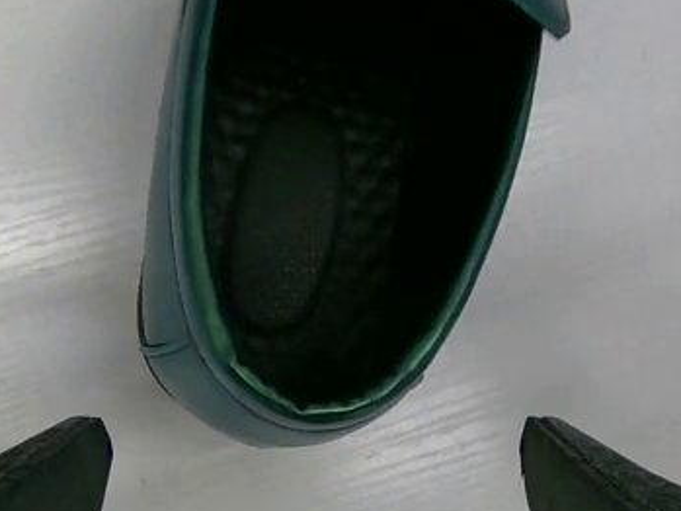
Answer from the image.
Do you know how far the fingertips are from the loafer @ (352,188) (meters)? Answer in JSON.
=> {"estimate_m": 0.111}
